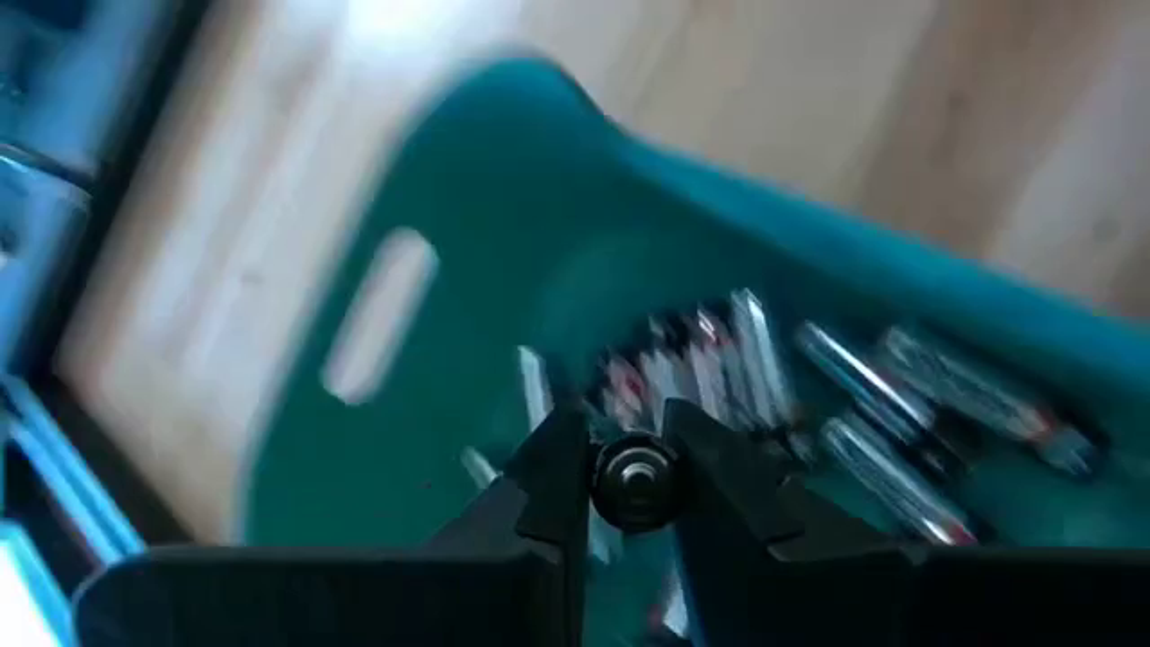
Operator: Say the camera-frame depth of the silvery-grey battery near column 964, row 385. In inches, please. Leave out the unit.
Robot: 5.3
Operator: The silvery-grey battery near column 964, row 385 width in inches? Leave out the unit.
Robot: 0.5
